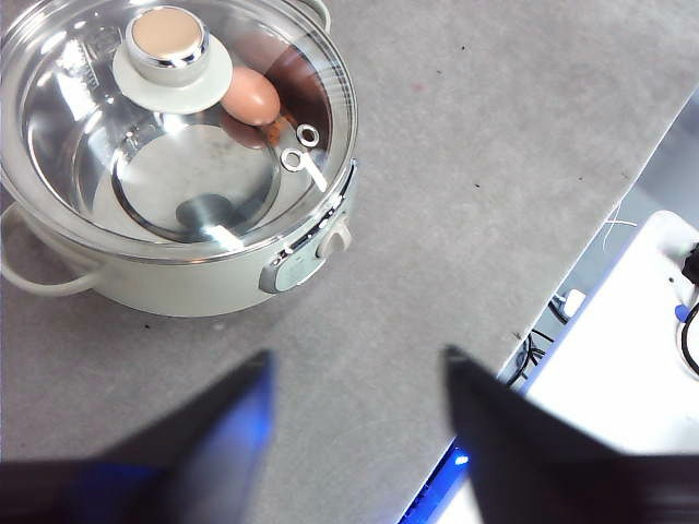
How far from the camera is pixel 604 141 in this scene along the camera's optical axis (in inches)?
22.49

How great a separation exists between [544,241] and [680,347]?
174mm

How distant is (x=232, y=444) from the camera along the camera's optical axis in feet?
0.314

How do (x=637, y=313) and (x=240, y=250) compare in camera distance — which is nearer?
(x=240, y=250)

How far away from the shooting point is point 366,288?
45.9 cm

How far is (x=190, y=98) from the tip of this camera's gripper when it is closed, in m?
0.233

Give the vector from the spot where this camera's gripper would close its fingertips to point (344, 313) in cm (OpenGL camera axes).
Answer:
(-1.2, -1.9, -31.4)

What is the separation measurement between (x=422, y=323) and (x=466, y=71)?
309 millimetres

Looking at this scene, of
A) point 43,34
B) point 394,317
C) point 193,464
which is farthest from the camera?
point 394,317

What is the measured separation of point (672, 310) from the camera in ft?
1.721

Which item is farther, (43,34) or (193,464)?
(43,34)

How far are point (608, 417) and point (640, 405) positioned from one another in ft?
0.121

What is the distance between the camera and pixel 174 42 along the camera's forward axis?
0.930 feet

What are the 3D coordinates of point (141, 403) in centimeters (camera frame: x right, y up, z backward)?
(-16.9, -11.0, -39.1)

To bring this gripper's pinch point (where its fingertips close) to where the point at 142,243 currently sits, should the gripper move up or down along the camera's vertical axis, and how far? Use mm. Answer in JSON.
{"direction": "up", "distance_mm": 38}

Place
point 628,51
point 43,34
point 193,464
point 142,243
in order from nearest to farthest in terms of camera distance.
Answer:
1. point 193,464
2. point 142,243
3. point 43,34
4. point 628,51

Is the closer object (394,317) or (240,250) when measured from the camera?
(240,250)

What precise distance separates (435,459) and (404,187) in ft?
0.845

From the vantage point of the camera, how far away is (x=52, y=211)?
29.5 cm

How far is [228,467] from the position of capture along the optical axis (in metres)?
0.095

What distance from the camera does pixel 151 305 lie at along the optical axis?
0.362 m

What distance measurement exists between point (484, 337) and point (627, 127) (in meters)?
0.328

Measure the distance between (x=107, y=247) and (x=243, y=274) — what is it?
0.271 ft

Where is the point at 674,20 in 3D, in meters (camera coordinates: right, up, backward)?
(0.430, 0.330, -0.671)

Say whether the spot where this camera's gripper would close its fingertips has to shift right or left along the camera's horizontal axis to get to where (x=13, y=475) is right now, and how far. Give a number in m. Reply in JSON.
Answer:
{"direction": "left", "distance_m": 0.038}

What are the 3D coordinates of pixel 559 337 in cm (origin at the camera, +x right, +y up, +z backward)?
(20.1, -7.5, -49.5)

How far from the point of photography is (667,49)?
646mm
